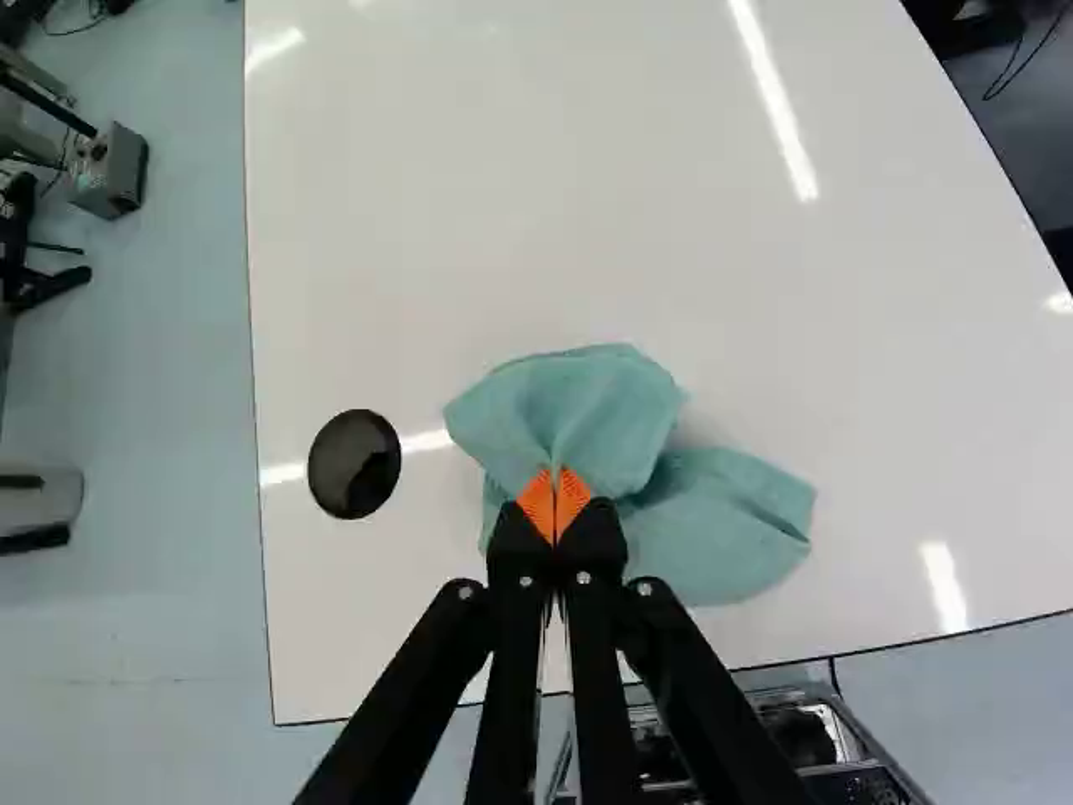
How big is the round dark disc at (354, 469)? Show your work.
Physical span: about 8.6 cm
Edge pixels: (354, 410), (354, 519)
Span in the image = 519 - 410 = 109 px
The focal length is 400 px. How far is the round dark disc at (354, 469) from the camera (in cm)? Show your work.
Depth = focal length * physical span / span in the image = 400 * 8.6 / 109 = 31.6 cm
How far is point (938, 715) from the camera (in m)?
0.807
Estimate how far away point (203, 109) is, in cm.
163.2
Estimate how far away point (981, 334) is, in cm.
23.9
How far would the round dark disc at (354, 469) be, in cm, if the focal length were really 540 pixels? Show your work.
Depth = focal length * physical span / span in the image = 540 * 8.6 / 109 = 42.6 cm
